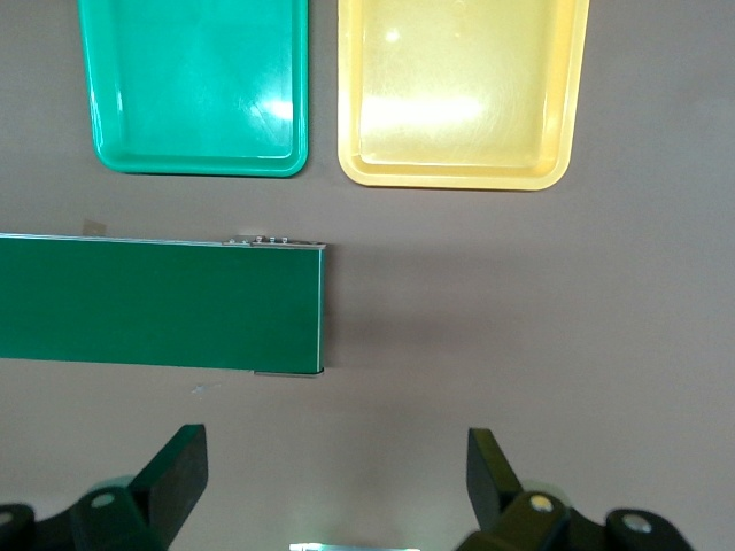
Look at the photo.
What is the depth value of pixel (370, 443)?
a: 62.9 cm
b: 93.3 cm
a

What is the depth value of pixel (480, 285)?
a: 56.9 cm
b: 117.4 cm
a

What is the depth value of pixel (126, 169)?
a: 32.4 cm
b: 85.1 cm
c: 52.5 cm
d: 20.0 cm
c

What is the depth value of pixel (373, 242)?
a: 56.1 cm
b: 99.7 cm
a

